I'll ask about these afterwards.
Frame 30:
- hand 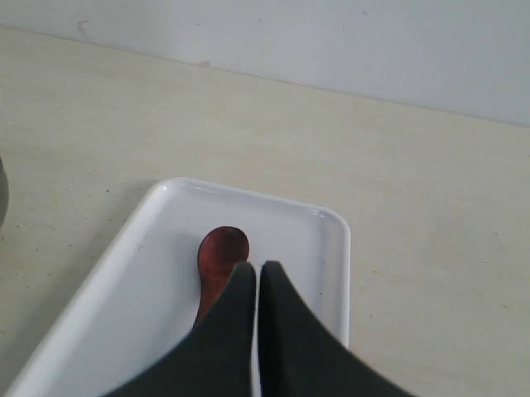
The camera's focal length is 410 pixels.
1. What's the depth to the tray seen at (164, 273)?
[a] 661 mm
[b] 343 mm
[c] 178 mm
[b]
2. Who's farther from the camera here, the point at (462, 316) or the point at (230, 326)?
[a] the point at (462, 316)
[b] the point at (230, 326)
[a]
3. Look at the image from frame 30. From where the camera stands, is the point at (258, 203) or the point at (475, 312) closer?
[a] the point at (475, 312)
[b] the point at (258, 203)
[a]
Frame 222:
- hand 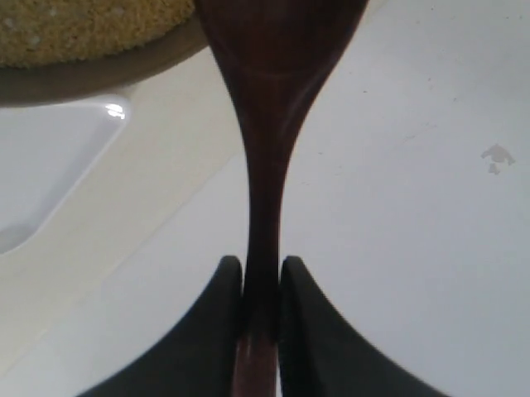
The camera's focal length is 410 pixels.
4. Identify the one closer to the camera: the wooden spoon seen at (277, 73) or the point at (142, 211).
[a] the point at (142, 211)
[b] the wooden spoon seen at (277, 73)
[b]
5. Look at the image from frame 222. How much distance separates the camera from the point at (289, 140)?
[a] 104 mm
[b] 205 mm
[a]
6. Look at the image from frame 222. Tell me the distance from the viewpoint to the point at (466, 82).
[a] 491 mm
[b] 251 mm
[a]
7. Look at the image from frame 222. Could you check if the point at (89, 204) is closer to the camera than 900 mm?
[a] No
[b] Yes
[b]
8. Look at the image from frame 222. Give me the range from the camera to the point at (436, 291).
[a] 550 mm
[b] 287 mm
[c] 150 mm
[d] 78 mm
[a]
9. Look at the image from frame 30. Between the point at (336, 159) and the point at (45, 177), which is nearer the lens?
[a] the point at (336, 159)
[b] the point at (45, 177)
[b]
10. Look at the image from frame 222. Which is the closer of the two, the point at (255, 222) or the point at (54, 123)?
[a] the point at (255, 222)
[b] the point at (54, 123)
[a]
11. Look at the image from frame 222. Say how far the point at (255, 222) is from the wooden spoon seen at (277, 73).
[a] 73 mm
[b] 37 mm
[b]
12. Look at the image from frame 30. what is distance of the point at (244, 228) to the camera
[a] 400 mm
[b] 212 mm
[a]
